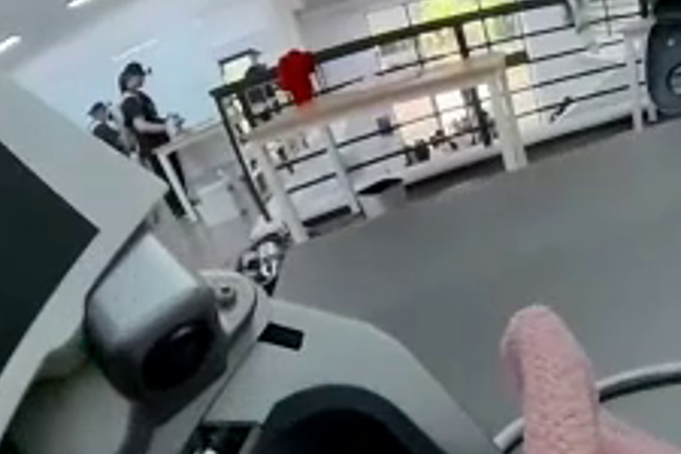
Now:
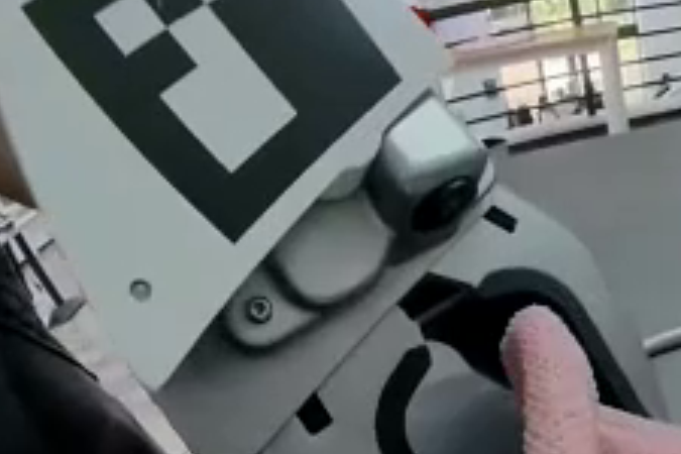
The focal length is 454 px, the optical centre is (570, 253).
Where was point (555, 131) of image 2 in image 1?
[452, 166]
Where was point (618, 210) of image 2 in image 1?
[504, 261]
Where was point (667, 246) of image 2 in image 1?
[554, 298]
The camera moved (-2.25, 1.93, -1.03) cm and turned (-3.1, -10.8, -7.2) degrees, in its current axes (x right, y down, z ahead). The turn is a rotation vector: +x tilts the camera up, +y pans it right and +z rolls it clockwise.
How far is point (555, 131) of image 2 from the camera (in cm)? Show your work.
Match in image 1: (452, 166)
Lens distortion: small
Corrected for the turn = (452, 166) rotated by (3.1, 10.8, 7.2) degrees = (552, 134)
Disparity in x = 552 − 555 = -3 px, too small to triangulate
Estimated depth ≈ 316.1 cm
